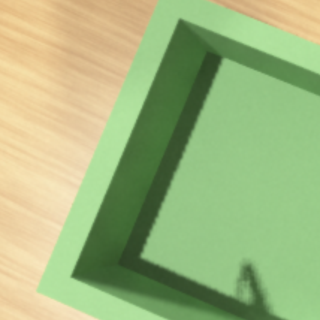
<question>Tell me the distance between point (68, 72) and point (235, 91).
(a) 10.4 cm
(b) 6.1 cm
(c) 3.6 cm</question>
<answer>(b) 6.1 cm</answer>
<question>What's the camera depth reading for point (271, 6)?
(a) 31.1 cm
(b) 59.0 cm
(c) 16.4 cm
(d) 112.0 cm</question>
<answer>(a) 31.1 cm</answer>
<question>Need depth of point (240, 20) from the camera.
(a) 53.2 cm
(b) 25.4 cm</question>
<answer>(b) 25.4 cm</answer>
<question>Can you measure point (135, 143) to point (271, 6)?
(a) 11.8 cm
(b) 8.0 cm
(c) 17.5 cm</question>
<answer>(b) 8.0 cm</answer>
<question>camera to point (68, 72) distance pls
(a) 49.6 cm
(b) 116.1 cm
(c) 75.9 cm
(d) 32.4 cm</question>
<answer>(d) 32.4 cm</answer>
